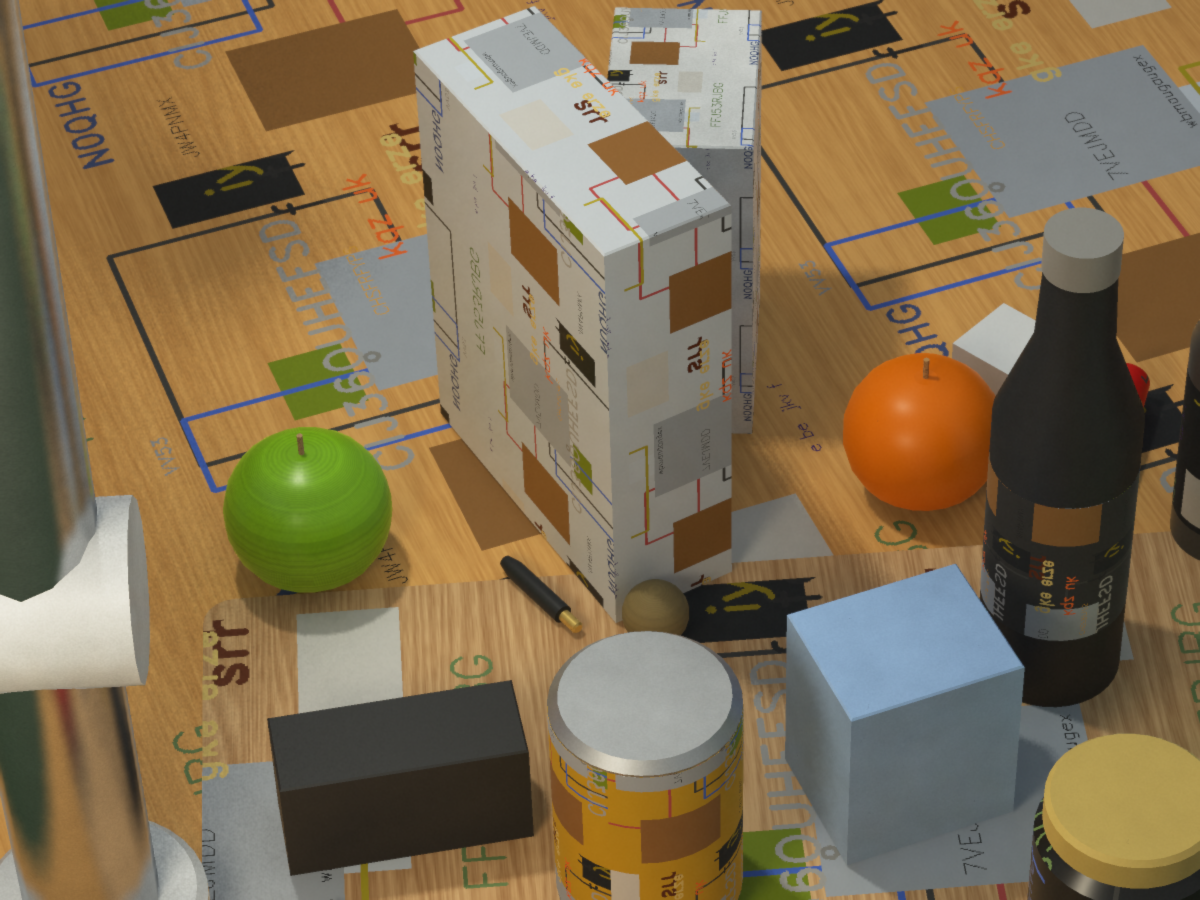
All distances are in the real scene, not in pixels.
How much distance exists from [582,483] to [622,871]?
0.201 metres

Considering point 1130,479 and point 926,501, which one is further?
point 926,501

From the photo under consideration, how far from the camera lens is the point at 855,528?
158.6 centimetres

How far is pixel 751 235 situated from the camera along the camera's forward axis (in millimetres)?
1551

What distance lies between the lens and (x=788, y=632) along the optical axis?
1434 millimetres

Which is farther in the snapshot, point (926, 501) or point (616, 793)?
point (926, 501)

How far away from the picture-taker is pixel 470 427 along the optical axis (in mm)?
1616

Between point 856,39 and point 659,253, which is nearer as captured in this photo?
point 659,253

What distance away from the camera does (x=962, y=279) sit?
1.705 m

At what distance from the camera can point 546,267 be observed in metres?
1.463

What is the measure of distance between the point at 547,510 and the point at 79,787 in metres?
0.313

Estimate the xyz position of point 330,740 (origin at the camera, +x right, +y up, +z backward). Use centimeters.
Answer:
(-10.6, -11.5, -143.3)

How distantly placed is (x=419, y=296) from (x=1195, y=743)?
43.8 centimetres

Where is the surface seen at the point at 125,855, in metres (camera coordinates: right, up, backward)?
(-0.177, -0.152, -1.359)

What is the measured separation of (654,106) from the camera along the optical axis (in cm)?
154.0

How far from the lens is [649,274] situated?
1.426 metres

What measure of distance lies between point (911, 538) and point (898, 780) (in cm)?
18.3

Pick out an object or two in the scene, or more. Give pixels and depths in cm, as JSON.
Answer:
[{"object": "box", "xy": [579, 306], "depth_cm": 144.8}, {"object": "plug", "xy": [540, 593], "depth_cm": 155.0}]
